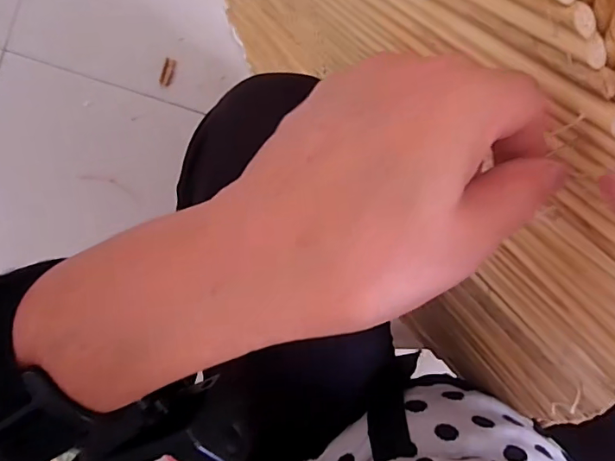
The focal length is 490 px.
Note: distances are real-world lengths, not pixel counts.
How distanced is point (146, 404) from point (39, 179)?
2.091 ft

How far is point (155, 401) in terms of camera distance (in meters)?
0.171

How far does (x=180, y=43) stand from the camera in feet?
2.336

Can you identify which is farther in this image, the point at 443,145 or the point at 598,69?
the point at 598,69

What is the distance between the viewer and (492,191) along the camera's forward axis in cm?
14.9

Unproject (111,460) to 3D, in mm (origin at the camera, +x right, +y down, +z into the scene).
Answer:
(-73, 85, 177)

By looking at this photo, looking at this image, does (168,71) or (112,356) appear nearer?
(112,356)

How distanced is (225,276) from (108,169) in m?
0.656

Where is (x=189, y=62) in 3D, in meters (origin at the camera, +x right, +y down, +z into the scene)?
(-0.176, -0.248, 0.716)

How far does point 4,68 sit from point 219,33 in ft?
1.020

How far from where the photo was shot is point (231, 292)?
0.127 meters

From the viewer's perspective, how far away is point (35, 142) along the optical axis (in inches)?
27.25

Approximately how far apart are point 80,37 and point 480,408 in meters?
0.691

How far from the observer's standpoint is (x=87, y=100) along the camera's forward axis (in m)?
0.702

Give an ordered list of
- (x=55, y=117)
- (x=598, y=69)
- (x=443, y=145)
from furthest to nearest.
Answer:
(x=55, y=117), (x=598, y=69), (x=443, y=145)

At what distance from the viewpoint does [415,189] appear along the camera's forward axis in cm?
12.5

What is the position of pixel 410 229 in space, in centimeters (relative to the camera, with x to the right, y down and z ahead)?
(2.6, 0.0, 12.6)

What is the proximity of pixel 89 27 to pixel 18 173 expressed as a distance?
0.233 meters

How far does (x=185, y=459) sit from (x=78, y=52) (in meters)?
0.689

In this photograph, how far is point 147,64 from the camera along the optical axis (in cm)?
70.8

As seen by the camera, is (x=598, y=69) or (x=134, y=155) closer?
(x=598, y=69)

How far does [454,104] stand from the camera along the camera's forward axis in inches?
5.10

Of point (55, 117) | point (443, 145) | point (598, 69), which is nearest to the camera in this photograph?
point (443, 145)
